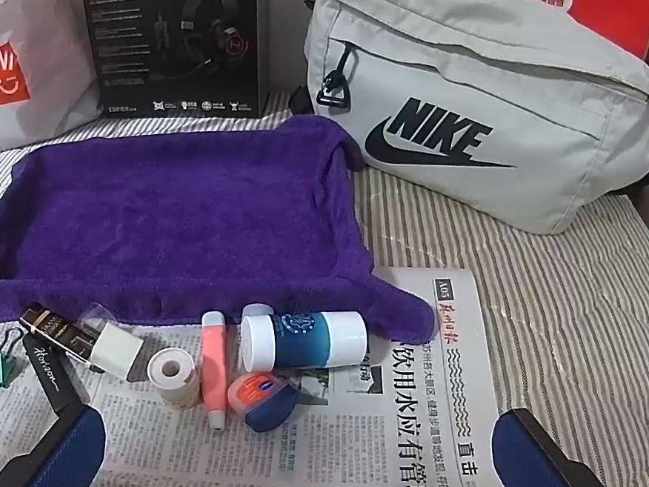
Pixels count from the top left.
Q: Were the wrist camera rolled upside down about its lens axis, would the white plug adapter show up to the right or left of the coral-pink tube?
A: Right.
Q: In a mirrored, selfie-style preview of this shot, which way from the coral-pink tube is the white plug adapter: left or right?
A: Right.
